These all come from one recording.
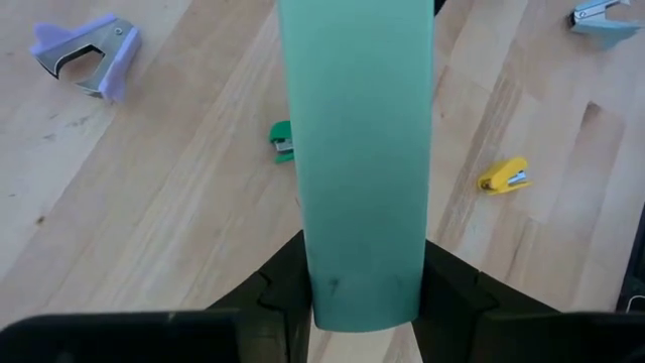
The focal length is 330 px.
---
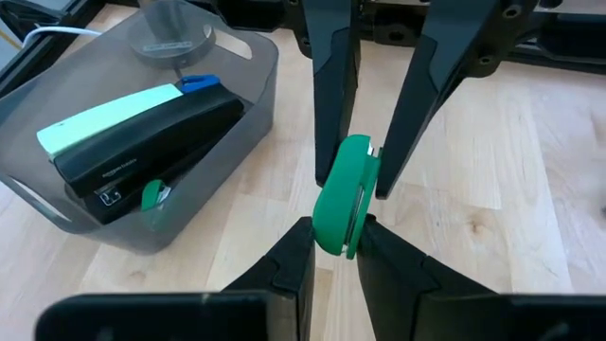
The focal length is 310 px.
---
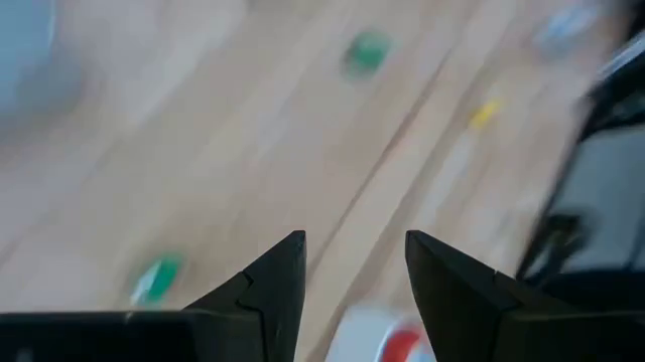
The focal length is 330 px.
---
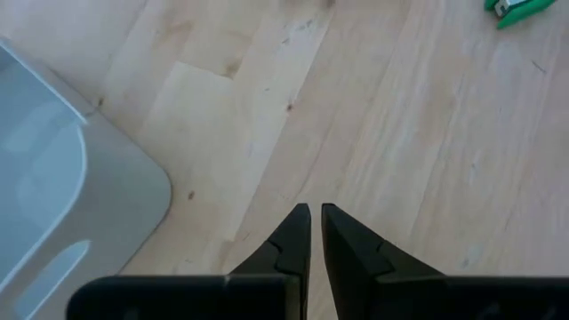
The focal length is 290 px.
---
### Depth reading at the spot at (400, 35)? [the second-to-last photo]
About 0.374 m.

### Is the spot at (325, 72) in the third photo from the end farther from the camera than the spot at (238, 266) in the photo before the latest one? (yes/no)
No.

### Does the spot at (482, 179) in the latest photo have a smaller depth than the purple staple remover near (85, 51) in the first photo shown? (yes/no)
Yes.

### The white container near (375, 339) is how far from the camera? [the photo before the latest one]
About 0.316 m.

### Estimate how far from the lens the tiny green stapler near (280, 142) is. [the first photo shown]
About 0.216 m.

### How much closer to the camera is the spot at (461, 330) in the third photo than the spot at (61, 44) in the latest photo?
0.148 m.

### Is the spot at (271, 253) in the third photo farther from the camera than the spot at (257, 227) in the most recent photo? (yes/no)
No.

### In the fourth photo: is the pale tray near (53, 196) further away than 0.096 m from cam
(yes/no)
Yes.

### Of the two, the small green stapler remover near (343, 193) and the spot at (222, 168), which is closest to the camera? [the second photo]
The small green stapler remover near (343, 193).

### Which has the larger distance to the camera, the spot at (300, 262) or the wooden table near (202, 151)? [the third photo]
The wooden table near (202, 151).

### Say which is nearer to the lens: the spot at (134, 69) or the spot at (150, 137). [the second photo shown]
The spot at (150, 137).

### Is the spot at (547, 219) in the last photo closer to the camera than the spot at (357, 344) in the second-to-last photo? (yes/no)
Yes.

